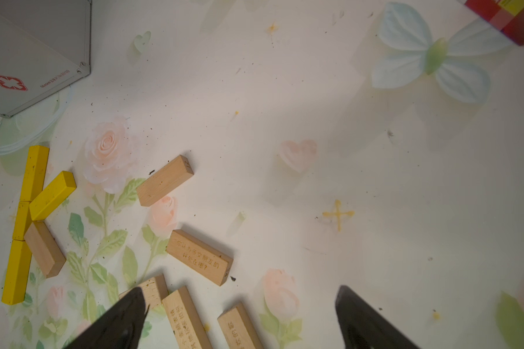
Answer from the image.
Prompt: Figure out the distance from the fingertips to the yellow stem near (22, 229).
Options: 12 in | 17 in
Response: 17 in

